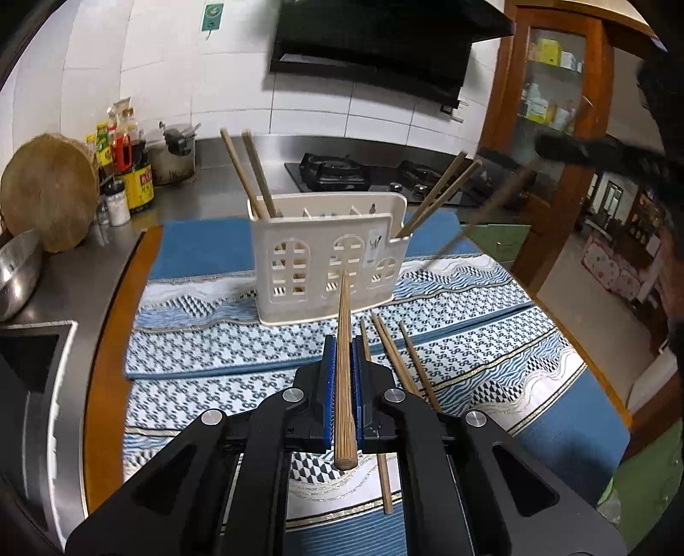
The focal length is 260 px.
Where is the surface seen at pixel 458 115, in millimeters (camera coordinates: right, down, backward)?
(612, -865, -1133)

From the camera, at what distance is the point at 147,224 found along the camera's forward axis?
1.642 feet

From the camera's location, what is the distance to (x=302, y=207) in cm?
29.7

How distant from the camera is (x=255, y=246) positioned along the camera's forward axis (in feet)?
0.823

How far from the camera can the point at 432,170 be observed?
3.520ft

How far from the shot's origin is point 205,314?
308 millimetres

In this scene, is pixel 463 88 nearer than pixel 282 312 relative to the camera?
No

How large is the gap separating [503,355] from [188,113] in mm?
1184

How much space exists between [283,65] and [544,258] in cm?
149.6

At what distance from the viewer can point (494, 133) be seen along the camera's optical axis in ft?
3.870

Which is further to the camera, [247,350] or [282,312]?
[282,312]

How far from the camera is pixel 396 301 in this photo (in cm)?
38.4

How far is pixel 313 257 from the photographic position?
0.895 feet

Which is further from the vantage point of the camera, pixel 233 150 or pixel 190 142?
pixel 190 142

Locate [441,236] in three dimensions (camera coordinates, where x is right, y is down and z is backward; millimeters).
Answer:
(219, -90, -564)

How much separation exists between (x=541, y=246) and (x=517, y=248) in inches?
5.75

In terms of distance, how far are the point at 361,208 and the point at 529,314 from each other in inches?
14.63

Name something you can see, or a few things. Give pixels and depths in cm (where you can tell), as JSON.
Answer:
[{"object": "wooden cabinet", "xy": [556, 123]}, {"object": "white slotted utensil holder", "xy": [325, 265], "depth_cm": 28.4}, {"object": "wooden chopstick", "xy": [343, 385]}]
